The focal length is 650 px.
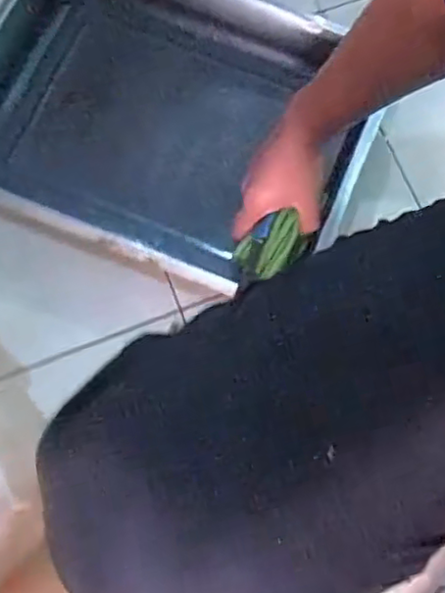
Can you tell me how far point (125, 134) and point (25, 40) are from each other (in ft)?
0.50

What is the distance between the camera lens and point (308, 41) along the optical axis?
785 mm

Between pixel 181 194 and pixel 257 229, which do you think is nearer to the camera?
pixel 257 229

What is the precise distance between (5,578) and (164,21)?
626 mm

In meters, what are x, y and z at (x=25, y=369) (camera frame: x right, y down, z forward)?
(-0.207, 0.077, 0.705)

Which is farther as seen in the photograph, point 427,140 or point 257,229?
point 427,140

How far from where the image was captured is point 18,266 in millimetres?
762

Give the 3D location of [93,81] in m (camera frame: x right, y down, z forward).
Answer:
(-0.156, -0.263, 0.800)

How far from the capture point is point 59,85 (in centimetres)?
79.3

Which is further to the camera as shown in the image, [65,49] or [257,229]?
[65,49]

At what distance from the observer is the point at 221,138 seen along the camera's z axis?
2.675 ft

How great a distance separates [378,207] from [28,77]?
0.44 meters

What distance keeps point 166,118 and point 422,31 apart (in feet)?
1.32

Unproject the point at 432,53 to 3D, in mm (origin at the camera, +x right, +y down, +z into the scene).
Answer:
(162, -188, 484)

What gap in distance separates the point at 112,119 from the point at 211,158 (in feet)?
0.43

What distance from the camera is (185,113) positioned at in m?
0.81

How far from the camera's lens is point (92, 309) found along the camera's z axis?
2.376 ft

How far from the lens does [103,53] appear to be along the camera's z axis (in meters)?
0.79

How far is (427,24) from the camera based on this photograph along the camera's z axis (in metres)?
0.47

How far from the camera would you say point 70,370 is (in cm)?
71.0

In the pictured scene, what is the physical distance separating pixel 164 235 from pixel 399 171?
281 millimetres
